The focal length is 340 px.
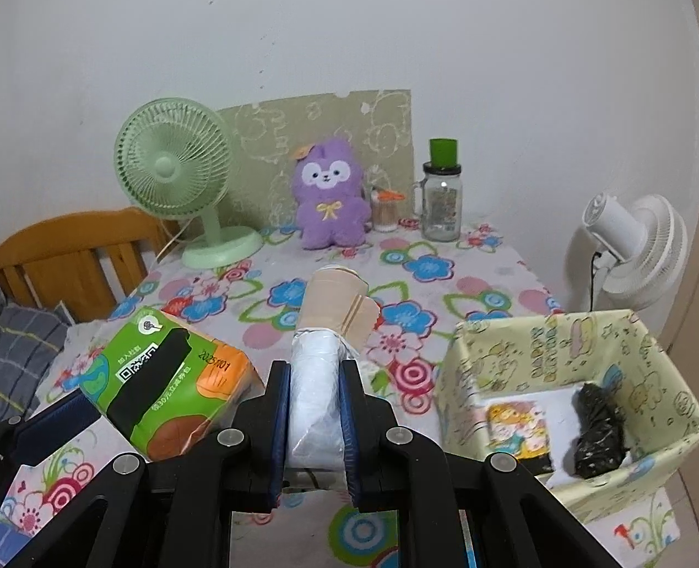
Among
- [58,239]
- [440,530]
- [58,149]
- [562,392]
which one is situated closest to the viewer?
[440,530]

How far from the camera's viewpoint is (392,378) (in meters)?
0.342

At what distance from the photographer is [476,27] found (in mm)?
527

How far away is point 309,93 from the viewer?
24.03 inches

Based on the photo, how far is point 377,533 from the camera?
201mm

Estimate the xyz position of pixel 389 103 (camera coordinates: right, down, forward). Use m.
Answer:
(0.089, -0.368, 0.623)

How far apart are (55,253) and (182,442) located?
40.84 inches

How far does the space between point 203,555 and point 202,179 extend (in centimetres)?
53.8

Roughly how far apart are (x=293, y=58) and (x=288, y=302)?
1.614 feet

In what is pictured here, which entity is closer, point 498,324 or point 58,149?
point 498,324

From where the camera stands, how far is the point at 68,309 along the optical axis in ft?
2.693

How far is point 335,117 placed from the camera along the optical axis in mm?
638

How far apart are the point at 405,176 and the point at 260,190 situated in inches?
12.58

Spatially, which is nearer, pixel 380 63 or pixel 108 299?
pixel 380 63

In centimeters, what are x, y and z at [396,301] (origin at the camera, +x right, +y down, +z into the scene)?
(6.5, 2.4, 46.3)

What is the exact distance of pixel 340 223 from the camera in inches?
23.84

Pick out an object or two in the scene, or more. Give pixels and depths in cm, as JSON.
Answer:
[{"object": "small picture pack", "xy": [519, 429], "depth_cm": 23.2}, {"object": "tissue pack", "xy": [183, 404], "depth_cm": 10.8}, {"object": "patterned open box", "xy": [563, 349], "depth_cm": 25.8}, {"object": "beige roll", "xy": [335, 305], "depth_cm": 13.1}]

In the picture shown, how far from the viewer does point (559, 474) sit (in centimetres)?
21.2
